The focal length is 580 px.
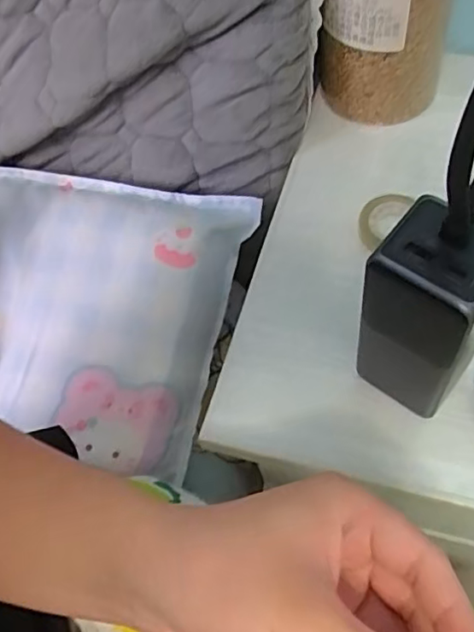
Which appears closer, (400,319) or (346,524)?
(346,524)

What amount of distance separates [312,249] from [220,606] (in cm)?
26.0

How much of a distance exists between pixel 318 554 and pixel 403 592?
4.8 centimetres

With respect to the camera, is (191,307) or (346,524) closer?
(346,524)

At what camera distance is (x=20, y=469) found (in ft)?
0.872

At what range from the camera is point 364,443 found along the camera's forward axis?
0.341m

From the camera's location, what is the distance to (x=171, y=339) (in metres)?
0.448

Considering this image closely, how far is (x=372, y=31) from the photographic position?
39.5 centimetres

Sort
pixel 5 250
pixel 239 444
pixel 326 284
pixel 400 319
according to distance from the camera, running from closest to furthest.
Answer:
pixel 400 319 < pixel 239 444 < pixel 326 284 < pixel 5 250

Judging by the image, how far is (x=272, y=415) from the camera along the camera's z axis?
36.0 centimetres

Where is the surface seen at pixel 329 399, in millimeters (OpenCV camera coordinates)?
(57, 51, 360)

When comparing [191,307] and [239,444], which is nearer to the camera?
[239,444]

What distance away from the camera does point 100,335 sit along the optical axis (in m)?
0.445

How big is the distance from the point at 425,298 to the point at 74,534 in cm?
17.3

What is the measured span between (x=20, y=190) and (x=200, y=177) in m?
0.158

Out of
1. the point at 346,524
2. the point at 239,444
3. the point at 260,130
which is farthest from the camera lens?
the point at 260,130

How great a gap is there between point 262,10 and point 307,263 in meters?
0.170

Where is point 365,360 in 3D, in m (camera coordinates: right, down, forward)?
(0.076, 0.026, 0.342)

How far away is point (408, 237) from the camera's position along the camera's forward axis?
25.4 centimetres

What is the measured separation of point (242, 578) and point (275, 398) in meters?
0.164

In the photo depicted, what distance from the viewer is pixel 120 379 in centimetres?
44.0

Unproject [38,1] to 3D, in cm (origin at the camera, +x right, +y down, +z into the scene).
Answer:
(-14.4, -23.1, 42.7)

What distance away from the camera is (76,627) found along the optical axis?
348 millimetres
